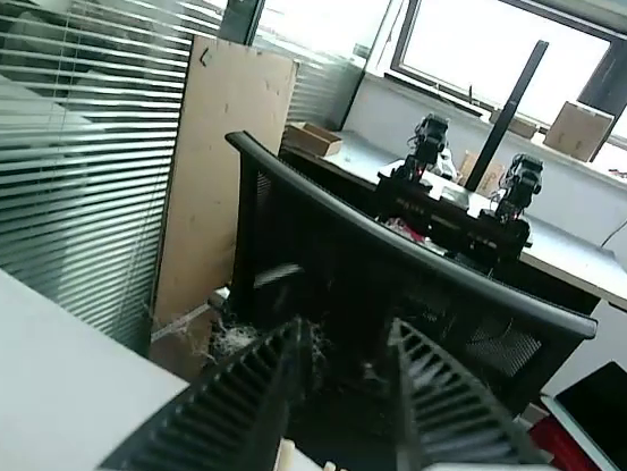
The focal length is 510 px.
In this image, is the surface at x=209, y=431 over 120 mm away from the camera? no
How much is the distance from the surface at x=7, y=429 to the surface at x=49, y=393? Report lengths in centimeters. 5 cm
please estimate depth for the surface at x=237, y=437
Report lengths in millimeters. 91 mm
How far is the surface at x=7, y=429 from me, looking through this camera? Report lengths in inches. 15 in
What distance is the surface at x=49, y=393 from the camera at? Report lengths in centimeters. 43 cm
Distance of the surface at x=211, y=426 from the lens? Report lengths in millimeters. 93 mm
